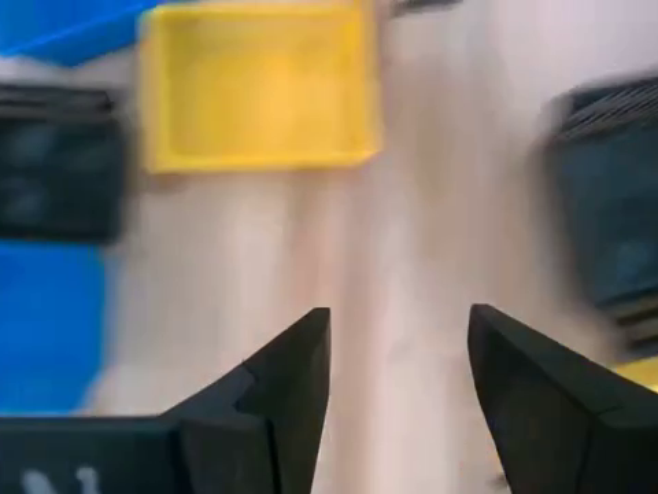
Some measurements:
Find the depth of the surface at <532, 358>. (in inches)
about 2.9 in
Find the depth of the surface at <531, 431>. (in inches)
about 2.9 in
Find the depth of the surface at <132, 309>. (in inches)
about 14.9 in
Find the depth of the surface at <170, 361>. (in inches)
about 14.9 in
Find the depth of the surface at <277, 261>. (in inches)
about 14.7 in
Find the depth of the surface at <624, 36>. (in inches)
about 14.2 in
